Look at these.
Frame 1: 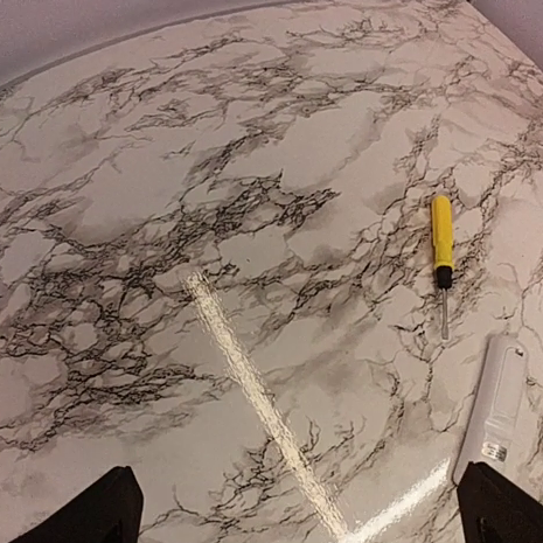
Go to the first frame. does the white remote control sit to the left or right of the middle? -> right
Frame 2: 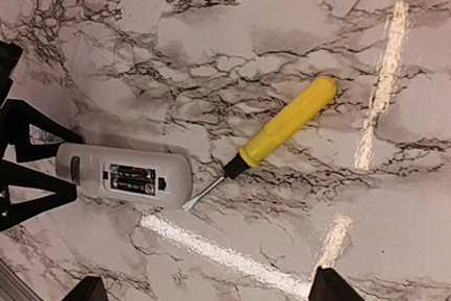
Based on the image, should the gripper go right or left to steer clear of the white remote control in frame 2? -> right
